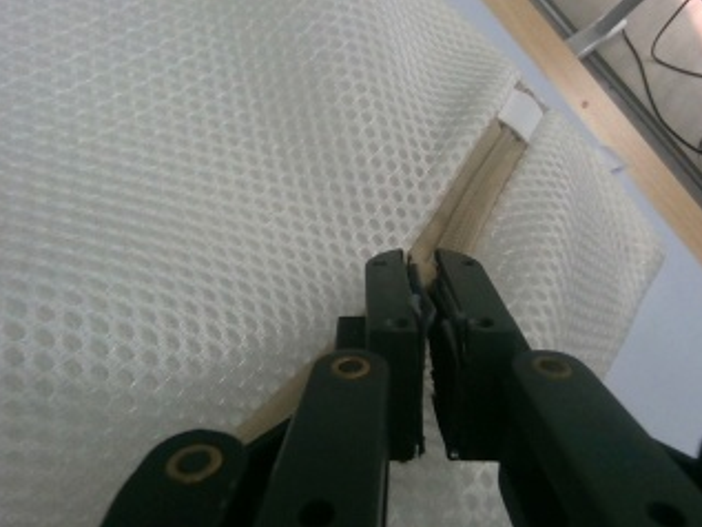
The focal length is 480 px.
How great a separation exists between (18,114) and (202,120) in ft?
0.12

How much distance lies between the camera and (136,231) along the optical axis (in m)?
0.11

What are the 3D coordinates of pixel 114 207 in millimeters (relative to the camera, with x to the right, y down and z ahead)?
(-51, -12, 107)

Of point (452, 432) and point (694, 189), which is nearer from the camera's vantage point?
point (452, 432)

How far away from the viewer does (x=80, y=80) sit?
11.3 cm

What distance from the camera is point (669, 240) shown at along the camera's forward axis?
180 millimetres

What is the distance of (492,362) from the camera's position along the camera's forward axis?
0.07 m

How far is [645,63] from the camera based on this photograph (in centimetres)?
132.9

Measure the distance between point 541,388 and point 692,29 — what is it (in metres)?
1.95

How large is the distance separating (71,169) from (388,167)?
0.07 meters

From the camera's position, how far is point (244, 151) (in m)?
0.12

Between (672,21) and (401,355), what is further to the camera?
(672,21)

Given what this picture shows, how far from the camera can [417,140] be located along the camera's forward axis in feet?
0.41

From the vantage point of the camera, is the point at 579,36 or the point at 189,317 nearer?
the point at 189,317

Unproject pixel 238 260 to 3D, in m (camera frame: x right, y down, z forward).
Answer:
(-0.025, -0.001, 0.110)

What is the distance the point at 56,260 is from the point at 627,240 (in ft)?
0.53

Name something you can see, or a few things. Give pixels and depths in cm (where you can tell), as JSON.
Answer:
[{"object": "white tag", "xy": [521, 107], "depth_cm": 15.2}, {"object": "zipper slider", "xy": [419, 271]}]

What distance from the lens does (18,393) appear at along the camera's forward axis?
90 millimetres
